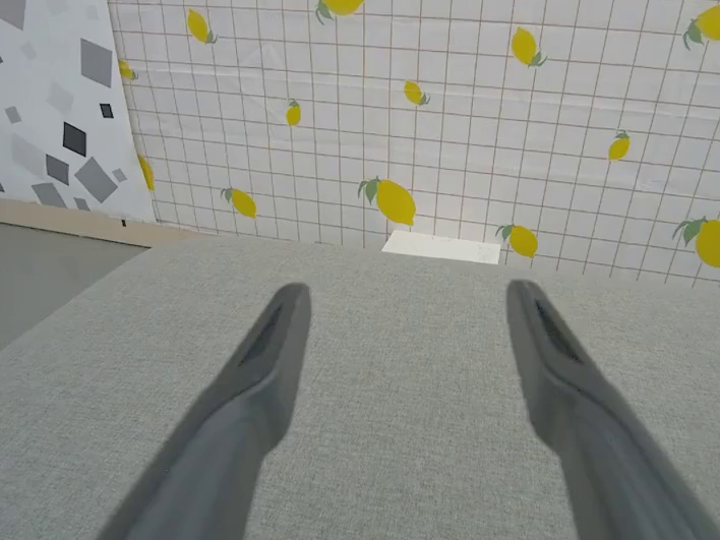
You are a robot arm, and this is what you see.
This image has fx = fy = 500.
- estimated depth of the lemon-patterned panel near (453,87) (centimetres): 84.2
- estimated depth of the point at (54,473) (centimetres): 26.2
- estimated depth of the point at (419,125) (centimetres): 89.1
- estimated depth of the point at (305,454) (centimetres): 26.6
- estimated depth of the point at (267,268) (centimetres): 45.1
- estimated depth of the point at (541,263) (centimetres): 94.8
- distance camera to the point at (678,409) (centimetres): 27.9
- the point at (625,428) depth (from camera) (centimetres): 6.9
